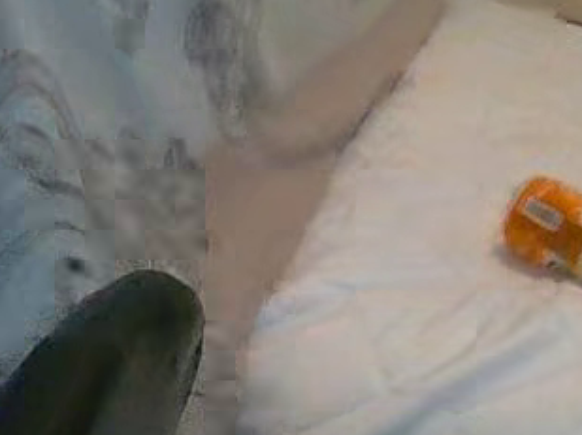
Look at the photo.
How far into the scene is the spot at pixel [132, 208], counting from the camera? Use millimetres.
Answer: Depth: 375 millimetres.
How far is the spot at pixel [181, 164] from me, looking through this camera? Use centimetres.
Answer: The depth is 43.8 centimetres.
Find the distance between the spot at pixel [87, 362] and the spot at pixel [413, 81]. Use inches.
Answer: Estimated: 33.4 inches.
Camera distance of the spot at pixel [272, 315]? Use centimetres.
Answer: It's about 46.5 centimetres away.
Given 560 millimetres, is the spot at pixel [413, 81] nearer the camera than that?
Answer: No
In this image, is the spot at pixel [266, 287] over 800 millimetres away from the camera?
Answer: No
